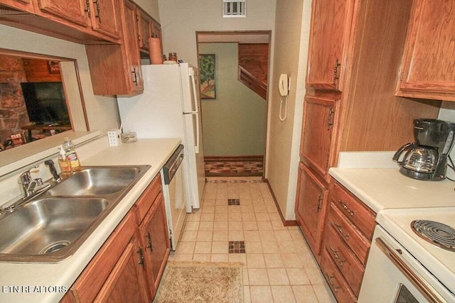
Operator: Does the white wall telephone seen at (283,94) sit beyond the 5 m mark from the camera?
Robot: No
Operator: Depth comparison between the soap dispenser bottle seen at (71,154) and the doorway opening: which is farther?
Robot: The doorway opening
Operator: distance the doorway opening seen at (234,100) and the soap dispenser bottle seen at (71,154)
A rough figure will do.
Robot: 2.8 m
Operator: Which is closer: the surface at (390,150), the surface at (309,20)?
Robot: The surface at (390,150)
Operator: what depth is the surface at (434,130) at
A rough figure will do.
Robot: 1.4 m
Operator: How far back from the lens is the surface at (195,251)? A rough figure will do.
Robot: 2.1 m
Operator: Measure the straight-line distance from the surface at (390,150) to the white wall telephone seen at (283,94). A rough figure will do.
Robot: 1.0 m
